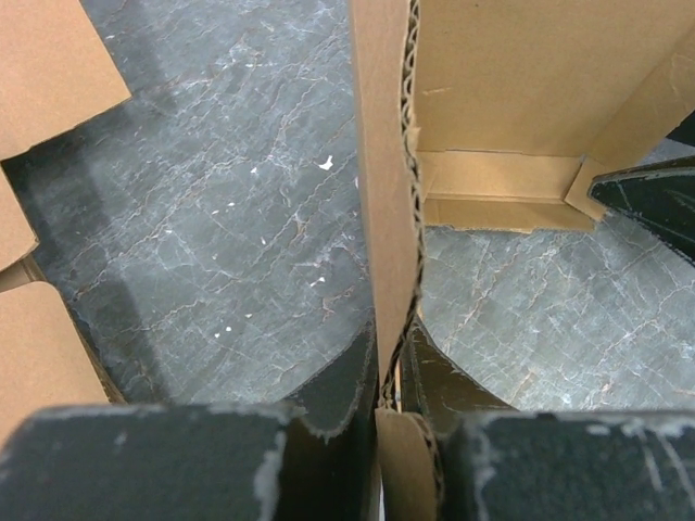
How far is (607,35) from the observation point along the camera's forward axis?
7.16 inches

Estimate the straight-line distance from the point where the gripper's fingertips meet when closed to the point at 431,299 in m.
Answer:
0.13

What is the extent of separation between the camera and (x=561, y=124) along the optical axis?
0.804ft

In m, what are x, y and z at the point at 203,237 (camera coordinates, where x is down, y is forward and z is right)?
(-0.014, 0.297, -0.087)

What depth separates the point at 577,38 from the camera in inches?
7.35

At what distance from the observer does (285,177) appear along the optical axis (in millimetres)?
304

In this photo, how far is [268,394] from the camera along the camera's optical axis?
27.0 cm

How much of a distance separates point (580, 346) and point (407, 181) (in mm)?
229

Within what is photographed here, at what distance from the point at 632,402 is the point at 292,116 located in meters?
0.27

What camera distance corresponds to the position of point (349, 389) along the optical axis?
86 mm

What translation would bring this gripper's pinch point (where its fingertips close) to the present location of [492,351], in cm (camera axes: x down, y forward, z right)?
(3.4, 11.8, 7.0)

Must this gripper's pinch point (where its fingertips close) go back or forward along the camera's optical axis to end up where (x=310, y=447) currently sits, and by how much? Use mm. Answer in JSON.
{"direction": "back", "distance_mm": 108}

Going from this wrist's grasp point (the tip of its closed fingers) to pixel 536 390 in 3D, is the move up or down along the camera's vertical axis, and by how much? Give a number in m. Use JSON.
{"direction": "down", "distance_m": 0.056}

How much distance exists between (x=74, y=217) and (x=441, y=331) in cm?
23.4

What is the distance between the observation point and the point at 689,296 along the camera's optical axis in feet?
0.87

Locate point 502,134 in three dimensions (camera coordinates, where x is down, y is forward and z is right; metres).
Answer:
(-0.073, 0.263, 0.089)

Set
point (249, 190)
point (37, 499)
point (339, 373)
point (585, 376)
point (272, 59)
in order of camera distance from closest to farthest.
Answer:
point (37, 499)
point (339, 373)
point (585, 376)
point (249, 190)
point (272, 59)

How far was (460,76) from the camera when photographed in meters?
0.22

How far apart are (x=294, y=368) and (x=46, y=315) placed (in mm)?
123

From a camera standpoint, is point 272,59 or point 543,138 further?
point 272,59

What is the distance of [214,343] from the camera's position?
28.0 cm

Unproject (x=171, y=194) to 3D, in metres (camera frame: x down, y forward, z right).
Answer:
(-0.041, 0.306, -0.109)

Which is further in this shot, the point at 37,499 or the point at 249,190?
the point at 249,190

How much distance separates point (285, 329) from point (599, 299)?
190mm

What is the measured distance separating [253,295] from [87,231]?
0.11m

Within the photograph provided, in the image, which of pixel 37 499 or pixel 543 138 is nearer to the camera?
pixel 37 499

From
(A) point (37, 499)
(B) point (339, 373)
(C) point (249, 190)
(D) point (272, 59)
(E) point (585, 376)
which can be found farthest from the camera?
(D) point (272, 59)
